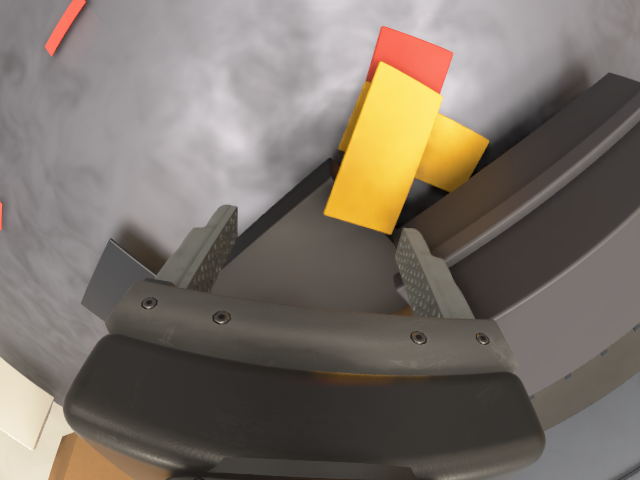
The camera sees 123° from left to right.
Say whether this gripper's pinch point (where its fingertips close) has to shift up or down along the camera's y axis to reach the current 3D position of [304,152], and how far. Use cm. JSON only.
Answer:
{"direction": "up", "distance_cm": 5.6}

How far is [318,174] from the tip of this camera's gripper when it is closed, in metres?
0.046

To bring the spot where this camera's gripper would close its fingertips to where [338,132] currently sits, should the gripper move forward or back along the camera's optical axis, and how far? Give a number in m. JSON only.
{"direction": "forward", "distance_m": 0.026}

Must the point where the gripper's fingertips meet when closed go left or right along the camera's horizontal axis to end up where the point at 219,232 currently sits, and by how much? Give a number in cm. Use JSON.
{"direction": "left", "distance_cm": 4.5}

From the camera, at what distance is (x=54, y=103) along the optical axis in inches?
6.34

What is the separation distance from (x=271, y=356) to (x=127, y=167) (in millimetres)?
219

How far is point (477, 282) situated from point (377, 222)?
3.04 inches

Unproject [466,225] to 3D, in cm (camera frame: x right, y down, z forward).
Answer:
(8.4, -0.8, 15.6)

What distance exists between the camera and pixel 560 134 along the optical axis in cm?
13.3

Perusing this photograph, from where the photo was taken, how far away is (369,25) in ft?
0.481

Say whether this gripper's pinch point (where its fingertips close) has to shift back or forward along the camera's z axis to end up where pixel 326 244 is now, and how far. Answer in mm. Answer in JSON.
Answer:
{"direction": "forward", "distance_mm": 37}

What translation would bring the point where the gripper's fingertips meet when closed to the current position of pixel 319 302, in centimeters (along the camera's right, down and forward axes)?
(0.0, 5.5, 7.1)

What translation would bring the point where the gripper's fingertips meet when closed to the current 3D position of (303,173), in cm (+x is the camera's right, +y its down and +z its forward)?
(-1.1, -4.3, 4.4)

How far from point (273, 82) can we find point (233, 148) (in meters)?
0.055

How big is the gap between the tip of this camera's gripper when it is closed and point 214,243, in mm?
61

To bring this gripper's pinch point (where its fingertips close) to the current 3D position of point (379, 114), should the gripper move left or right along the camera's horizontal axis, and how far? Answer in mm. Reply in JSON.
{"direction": "right", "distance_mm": 35}

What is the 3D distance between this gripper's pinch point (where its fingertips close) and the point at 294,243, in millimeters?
41

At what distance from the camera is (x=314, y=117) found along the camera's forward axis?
18.4 centimetres

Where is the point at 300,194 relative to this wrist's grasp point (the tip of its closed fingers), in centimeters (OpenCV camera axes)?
(-1.2, -2.5, 2.5)

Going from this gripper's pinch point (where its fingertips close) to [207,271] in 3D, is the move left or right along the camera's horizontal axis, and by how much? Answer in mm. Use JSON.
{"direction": "left", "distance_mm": 46}
